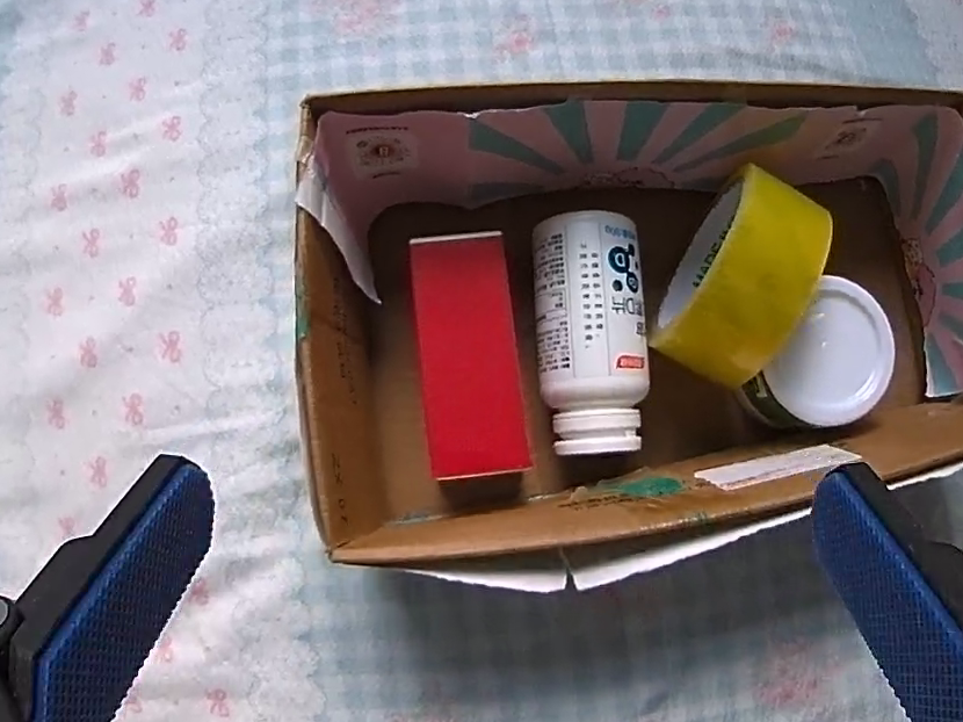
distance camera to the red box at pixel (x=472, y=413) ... 29.1 cm
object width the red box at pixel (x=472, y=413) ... 4.2 cm
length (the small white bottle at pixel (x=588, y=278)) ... 10.5 cm
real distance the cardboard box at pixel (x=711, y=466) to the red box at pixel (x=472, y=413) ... 10.6 cm
